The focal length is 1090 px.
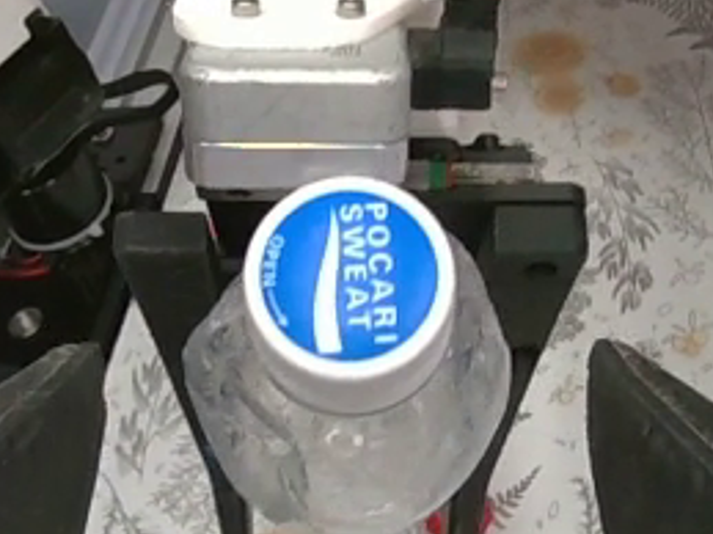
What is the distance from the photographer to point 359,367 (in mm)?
144

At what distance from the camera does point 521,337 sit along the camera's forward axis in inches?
10.29

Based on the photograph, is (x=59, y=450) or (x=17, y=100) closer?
(x=59, y=450)

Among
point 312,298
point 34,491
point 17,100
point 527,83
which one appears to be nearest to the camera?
point 34,491

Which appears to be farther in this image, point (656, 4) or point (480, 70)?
point (656, 4)

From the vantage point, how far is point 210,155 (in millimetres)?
194

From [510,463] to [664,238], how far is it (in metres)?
0.154

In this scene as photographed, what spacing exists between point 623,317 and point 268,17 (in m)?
0.382

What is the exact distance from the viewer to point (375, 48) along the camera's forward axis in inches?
7.66

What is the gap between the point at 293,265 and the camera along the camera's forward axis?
0.147 meters

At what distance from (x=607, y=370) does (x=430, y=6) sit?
95 millimetres

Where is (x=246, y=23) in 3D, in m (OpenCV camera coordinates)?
(-0.020, -0.045, 0.196)

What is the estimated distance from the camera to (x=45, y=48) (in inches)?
21.59

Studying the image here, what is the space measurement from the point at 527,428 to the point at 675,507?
0.411 metres

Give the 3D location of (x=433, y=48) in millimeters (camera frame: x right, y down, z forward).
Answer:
(14, -40, 198)

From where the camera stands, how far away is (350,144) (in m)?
0.194

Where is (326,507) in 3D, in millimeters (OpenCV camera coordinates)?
(-5, 42, 192)

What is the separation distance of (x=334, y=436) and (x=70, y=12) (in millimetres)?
708

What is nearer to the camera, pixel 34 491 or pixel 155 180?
pixel 34 491

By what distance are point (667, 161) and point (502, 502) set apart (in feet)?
0.739

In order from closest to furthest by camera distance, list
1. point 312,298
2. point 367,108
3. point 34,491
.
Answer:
point 34,491
point 312,298
point 367,108

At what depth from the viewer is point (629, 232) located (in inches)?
22.66

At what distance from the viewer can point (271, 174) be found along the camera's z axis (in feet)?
0.643
